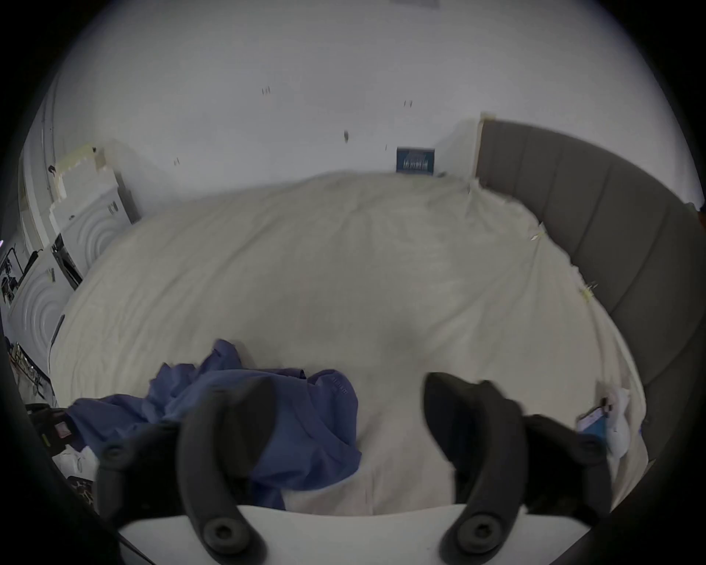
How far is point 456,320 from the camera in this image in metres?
0.256

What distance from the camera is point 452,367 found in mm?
213

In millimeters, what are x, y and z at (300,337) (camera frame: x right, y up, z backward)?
(-70, -71, -264)

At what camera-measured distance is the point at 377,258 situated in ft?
1.198

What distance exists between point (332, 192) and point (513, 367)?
25.54 inches

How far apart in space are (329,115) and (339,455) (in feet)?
3.420

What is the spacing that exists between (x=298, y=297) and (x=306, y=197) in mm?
428

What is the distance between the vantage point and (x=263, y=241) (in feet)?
1.437

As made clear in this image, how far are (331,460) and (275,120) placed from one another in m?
1.105

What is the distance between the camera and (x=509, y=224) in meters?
0.419

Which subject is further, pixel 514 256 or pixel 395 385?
pixel 514 256

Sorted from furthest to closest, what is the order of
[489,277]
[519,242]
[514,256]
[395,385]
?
[519,242], [514,256], [489,277], [395,385]

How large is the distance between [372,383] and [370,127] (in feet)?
3.092

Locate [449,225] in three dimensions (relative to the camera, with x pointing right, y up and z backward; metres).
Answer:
(0.216, 0.130, -0.430)

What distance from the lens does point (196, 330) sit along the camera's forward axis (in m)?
0.272

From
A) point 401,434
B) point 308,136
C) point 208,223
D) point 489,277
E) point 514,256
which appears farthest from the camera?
point 308,136

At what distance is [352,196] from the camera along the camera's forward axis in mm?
591

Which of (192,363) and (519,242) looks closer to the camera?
(192,363)

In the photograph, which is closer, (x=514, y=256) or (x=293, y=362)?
(x=293, y=362)

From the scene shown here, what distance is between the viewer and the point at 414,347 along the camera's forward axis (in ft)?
0.788

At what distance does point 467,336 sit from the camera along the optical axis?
237 mm

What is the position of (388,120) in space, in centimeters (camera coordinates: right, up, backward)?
(15.2, 69.7, -71.2)

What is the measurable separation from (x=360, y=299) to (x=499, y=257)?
0.917 feet
